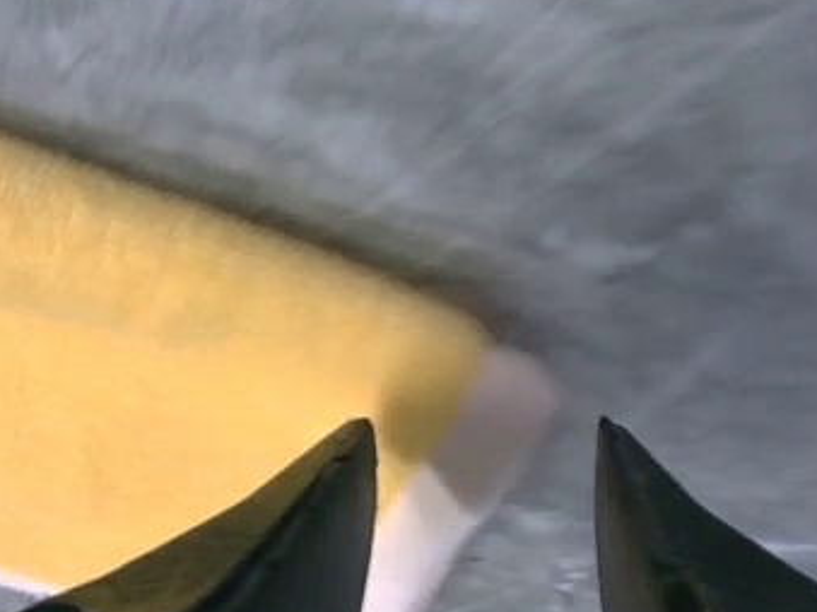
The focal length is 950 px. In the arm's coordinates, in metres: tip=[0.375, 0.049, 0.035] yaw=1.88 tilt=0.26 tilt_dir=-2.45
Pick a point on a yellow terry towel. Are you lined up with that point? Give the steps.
Yellow terry towel: at (10, 362)
Going straight down, the gripper lands at: (499, 358)
Gap right in the picture: about -0.086 m
Gap up in the picture: about -0.001 m
Picture right, in the arm's axes = (cos(yaw), sin(yaw)) = (cos(1.88), sin(1.88)) = (-0.304, 0.953)
Picture up, in the arm's axes = (-sin(yaw), cos(yaw)) = (-0.953, -0.304)
Move = gap right * picture right + gap up * picture up = -0.086 * (-0.304, 0.953) + (-0.001) * (-0.953, -0.304) = (0.027, -0.082) m
Target = tip + move = (0.375, 0.049) + (0.027, -0.082) = (0.402, -0.033) m
Distance to move = sqrt(0.027^2 + (-0.082)^2) = 0.086 m
Lined up (within 0.02 m)? 0.086 >= 0.02, so no
